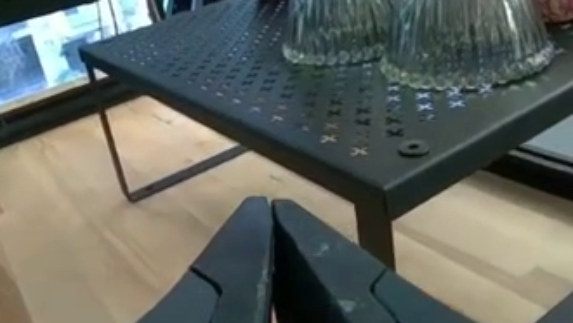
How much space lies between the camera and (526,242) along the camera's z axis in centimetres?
35.6

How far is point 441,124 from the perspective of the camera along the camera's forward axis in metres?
0.202

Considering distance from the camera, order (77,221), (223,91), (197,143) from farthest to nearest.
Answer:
1. (197,143)
2. (77,221)
3. (223,91)

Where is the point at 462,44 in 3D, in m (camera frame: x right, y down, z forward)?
(0.067, -0.046, 0.224)

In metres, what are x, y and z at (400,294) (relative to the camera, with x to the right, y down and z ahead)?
(0.013, 0.016, 0.071)

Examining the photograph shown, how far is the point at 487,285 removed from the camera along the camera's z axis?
0.328 meters

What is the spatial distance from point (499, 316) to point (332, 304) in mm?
267

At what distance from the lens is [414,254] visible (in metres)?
0.360

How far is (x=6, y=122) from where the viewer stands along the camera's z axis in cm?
66.0

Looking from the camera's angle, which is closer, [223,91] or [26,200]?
[223,91]

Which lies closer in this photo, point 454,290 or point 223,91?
point 223,91

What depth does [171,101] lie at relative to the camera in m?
0.290

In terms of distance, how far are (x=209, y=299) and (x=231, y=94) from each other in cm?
20.2

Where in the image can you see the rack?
(353, 125)

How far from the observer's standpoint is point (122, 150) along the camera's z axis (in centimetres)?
57.0

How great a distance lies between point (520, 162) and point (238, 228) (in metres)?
0.360

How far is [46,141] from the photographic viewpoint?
2.054ft

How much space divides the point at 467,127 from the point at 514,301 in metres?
0.156
